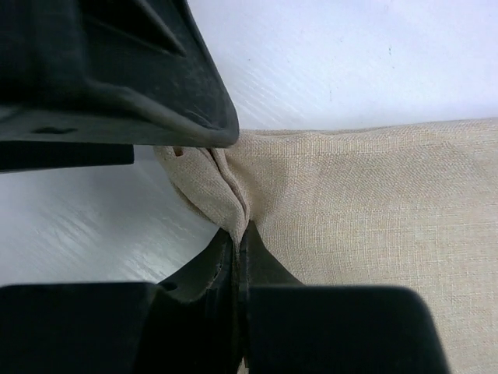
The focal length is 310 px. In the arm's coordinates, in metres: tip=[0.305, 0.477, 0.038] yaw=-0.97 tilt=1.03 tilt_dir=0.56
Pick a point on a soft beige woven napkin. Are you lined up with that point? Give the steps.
Soft beige woven napkin: at (391, 206)
Where the gripper would land if lowered straight down: (239, 229)
Gap right in the picture ≈ 0.078 m
Gap up in the picture ≈ 0.011 m
Picture right, in the arm's axes = (cos(yaw), sin(yaw)) = (cos(-0.97), sin(-0.97)) = (0.565, -0.825)
Picture up, in the arm's axes = (-sin(yaw), cos(yaw)) = (0.825, 0.565)
Move = gap right * picture right + gap up * picture up = 0.078 * (0.565, -0.825) + 0.011 * (0.825, 0.565) = (0.053, -0.058) m
New position = tip + move = (0.305, 0.477) + (0.053, -0.058) = (0.358, 0.419) m
Distance to move = sqrt(0.053^2 + (-0.058)^2) = 0.079 m
Lined up (within 0.02 m)? 0.079 >= 0.02, so no
